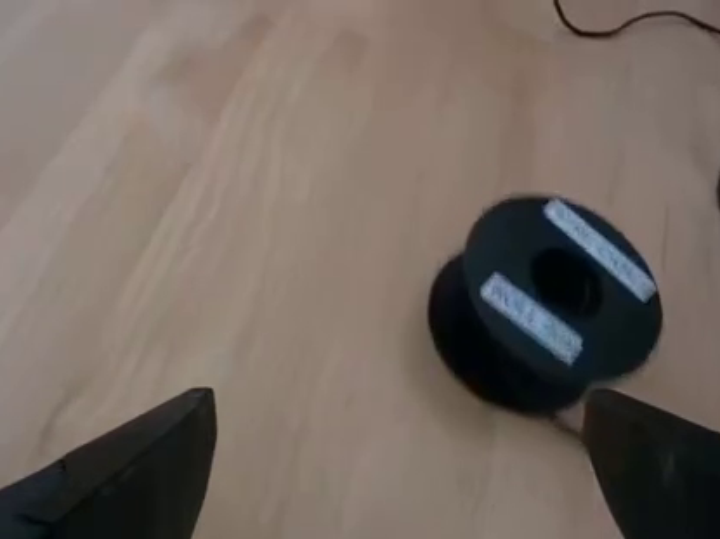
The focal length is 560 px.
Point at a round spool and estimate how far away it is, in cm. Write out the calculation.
Location: (538, 245)
Edge pixels: (472, 232), (607, 379)
Apparent span = √((607 - 472)² + (379 - 232)²) = 200 px
True span ≈ 6.0 cm
Depth = focal length × true span / apparent span = 560 × 6.0 / 200 = 16.8 cm
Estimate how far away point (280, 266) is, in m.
0.194
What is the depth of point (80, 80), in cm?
20.9
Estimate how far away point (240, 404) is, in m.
0.170
